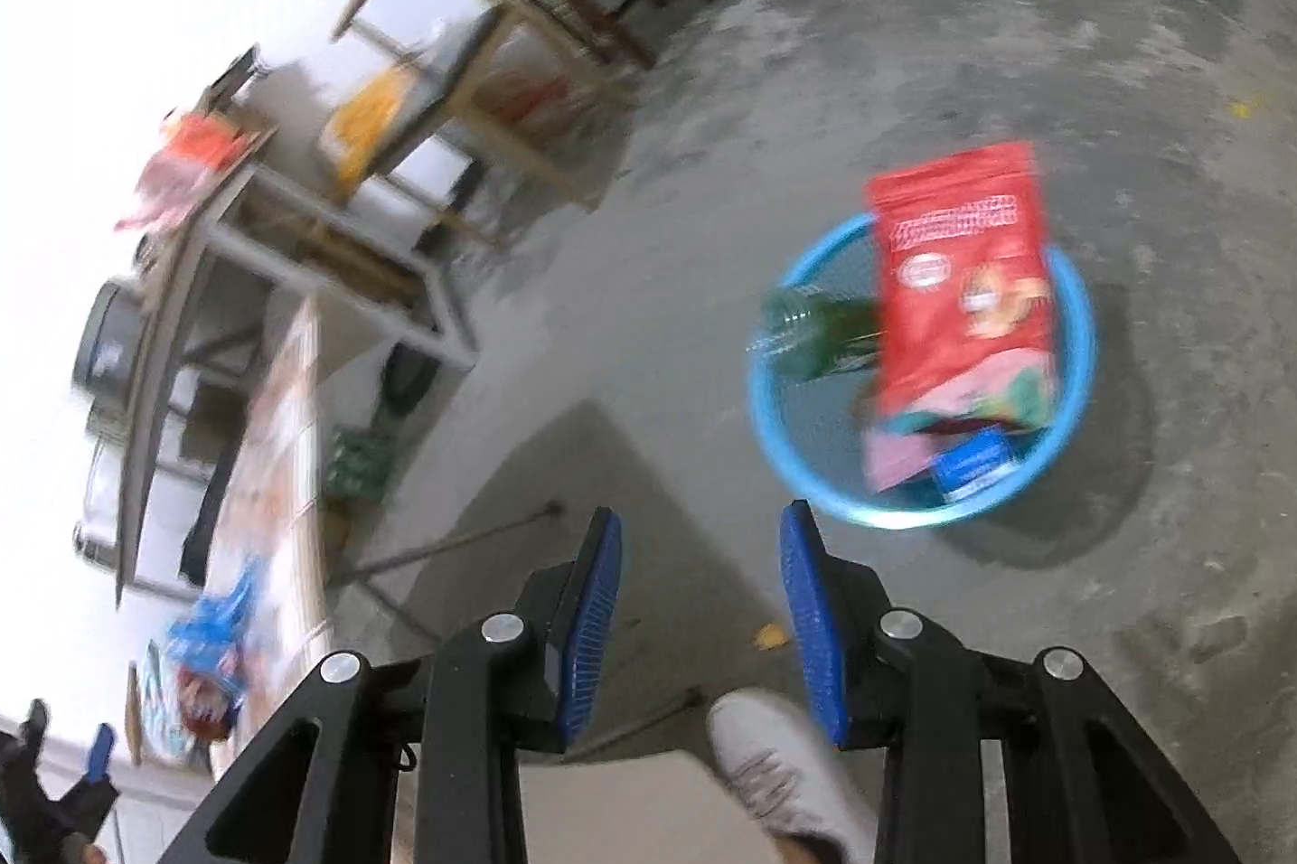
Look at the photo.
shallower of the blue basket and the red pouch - the red pouch
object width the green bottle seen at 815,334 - 5.9cm
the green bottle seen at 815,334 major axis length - 8.4cm
